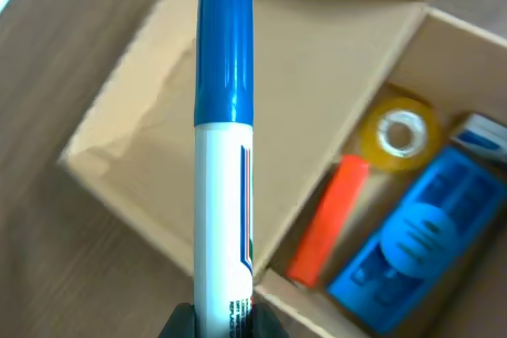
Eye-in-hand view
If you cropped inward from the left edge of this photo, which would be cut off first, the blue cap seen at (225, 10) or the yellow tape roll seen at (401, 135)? the blue cap
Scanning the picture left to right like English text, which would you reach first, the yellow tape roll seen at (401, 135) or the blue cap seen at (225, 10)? the blue cap
